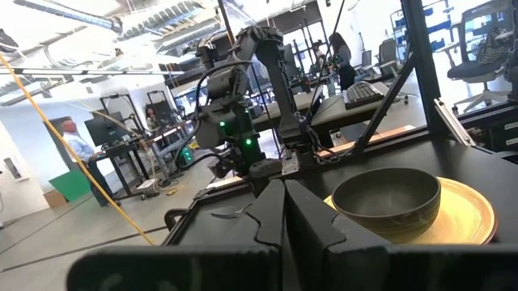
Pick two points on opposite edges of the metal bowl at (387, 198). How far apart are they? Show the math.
True size ≈ 14.0 cm
Edges: (353, 177), (433, 220)
Apparent size = √((433 − 353)² + (220 − 177)²) = 91 px
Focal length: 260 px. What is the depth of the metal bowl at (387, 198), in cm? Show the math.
Distance = focal length × true size / apparent size = 260 × 14.0 / 91 = 40.0 cm
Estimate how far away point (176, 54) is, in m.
5.49
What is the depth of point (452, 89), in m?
3.11
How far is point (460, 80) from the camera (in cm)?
295.4
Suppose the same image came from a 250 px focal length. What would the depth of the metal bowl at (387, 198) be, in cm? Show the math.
Distance = focal length × true size / apparent size = 250 × 14.0 / 91 = 38.5 cm
